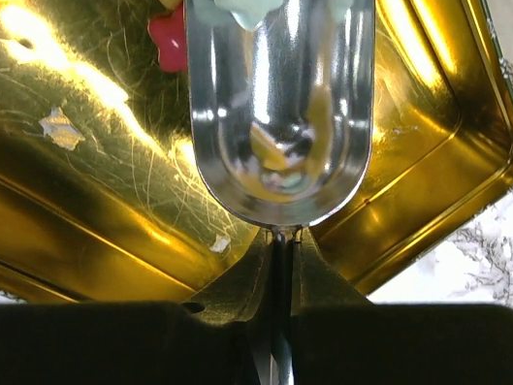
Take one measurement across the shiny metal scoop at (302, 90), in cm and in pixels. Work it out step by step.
True size ~ 5.6 cm
Opposite edges: (190, 88), (372, 92)
Size in pixels = sqrt((372 - 190)**2 + (92 - 88)**2) = 182 px
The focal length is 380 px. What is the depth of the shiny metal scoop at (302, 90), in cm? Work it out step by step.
Depth = focal length * true size / size in pixels = 380 * 5.6 / 182 = 11.7 cm
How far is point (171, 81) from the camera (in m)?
0.147
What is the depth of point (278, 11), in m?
0.108
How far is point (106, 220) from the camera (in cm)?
17.0
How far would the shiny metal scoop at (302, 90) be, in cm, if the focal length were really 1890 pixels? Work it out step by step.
Depth = focal length * true size / size in pixels = 1890 * 5.6 / 182 = 58.2 cm
